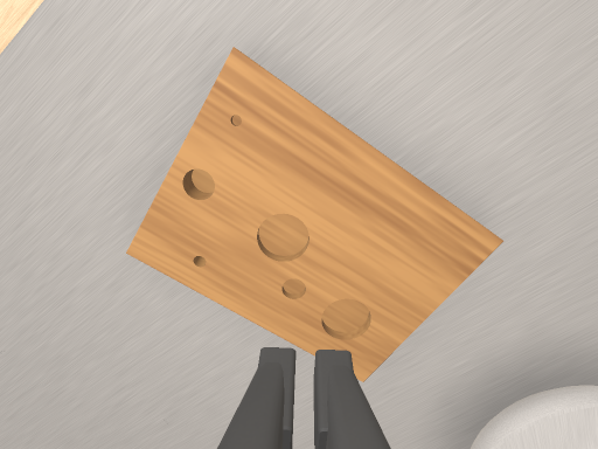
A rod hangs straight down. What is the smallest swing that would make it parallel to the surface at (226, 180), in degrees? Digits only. 90
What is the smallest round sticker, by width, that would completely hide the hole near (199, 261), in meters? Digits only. 0.007
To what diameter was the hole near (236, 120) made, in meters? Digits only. 0.005
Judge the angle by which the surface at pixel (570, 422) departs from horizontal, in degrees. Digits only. 0
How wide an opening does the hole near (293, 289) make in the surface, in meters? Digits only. 0.014
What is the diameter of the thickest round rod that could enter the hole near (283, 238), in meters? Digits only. 0.029
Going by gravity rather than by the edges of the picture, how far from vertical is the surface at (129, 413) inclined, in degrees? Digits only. 90
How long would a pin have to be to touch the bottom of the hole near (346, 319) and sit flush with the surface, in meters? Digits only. 0.008
